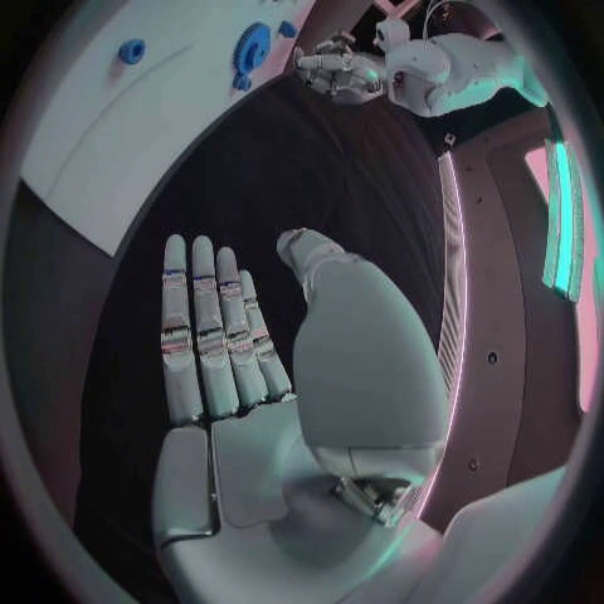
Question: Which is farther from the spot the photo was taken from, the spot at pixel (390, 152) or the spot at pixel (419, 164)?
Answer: the spot at pixel (419, 164)

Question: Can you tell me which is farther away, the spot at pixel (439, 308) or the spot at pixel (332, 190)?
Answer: the spot at pixel (439, 308)

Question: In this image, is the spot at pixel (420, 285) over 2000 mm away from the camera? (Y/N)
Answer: N

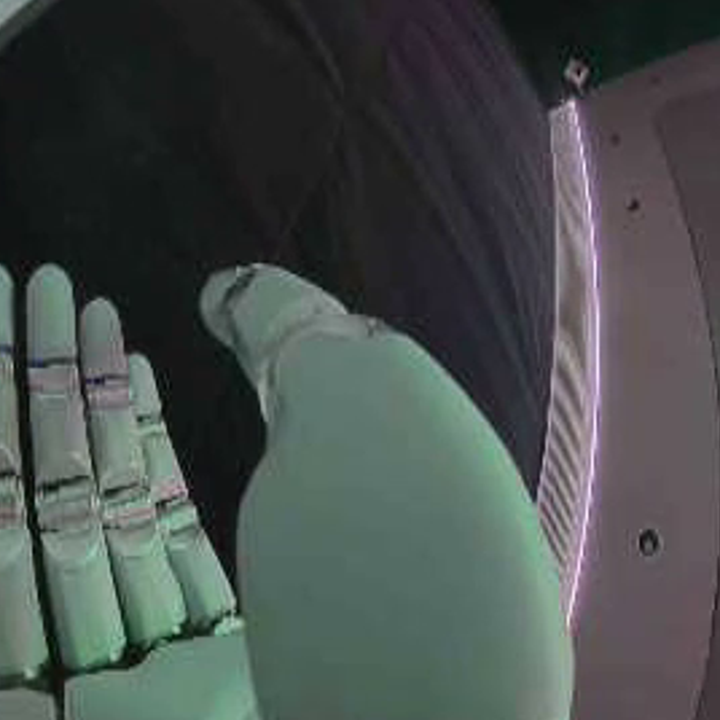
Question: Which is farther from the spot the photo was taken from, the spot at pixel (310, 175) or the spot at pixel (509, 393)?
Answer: the spot at pixel (509, 393)

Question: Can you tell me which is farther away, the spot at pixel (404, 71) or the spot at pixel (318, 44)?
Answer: the spot at pixel (404, 71)

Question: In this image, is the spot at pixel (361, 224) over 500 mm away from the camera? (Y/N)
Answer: Y

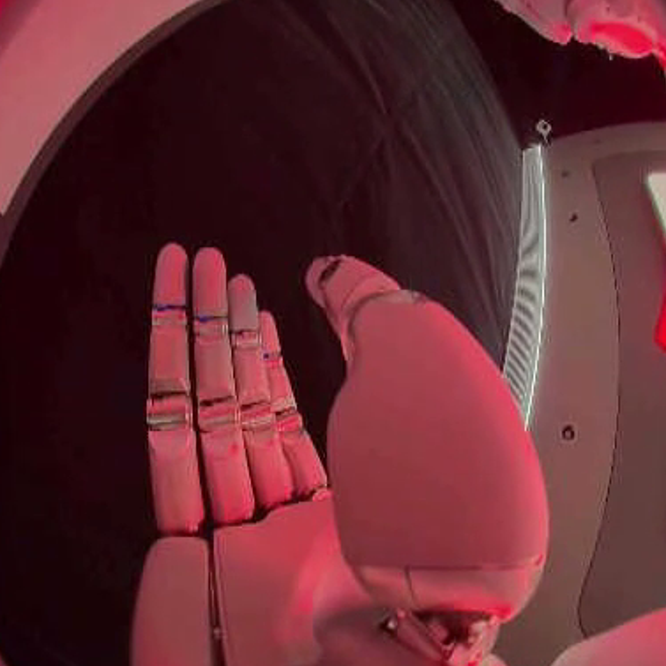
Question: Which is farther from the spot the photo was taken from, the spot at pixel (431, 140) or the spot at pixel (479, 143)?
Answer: the spot at pixel (479, 143)

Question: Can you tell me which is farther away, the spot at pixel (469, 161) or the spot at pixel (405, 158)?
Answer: the spot at pixel (469, 161)

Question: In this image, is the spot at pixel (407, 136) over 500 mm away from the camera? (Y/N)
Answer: Y

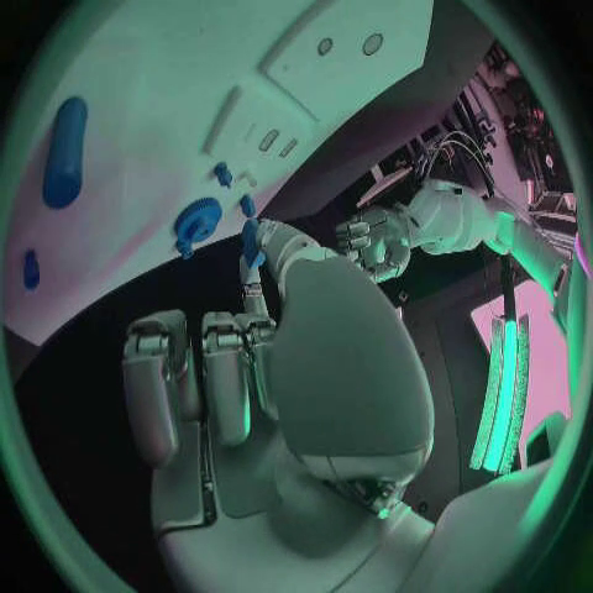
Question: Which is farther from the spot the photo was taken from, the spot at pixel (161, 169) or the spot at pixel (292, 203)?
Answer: the spot at pixel (292, 203)

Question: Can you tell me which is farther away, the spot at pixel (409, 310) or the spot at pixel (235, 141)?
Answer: the spot at pixel (409, 310)

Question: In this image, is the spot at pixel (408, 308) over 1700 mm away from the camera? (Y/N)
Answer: Y

